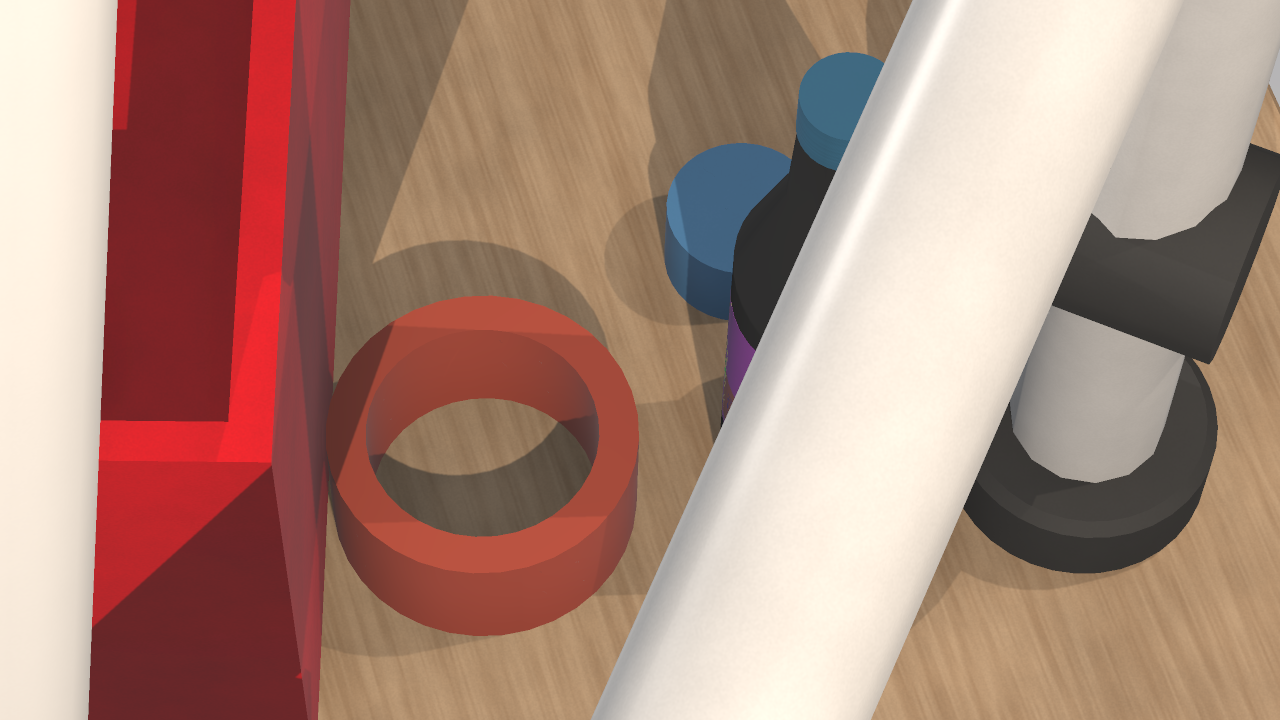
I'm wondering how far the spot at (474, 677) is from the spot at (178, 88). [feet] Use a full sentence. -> Measured point to point, the spot at (178, 88) and the spot at (474, 677) are 0.8 feet apart.
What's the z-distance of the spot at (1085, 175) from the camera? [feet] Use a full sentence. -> By my estimate, the spot at (1085, 175) is 2.6 feet from the camera.
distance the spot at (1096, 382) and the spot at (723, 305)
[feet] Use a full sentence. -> Going straight from the spot at (1096, 382) to the spot at (723, 305) covers 0.5 feet.
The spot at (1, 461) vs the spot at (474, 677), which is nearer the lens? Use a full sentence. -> When the spot at (1, 461) and the spot at (474, 677) are compared by distance to the camera, the closer is the spot at (1, 461).
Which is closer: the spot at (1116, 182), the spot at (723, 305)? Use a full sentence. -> Of the spot at (1116, 182) and the spot at (723, 305), the lower depth value goes to the spot at (1116, 182).
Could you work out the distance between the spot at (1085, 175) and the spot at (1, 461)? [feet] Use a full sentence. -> From the spot at (1085, 175) to the spot at (1, 461) it is 0.8 feet.
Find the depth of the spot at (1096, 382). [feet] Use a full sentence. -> The spot at (1096, 382) is at a depth of 4.0 feet.
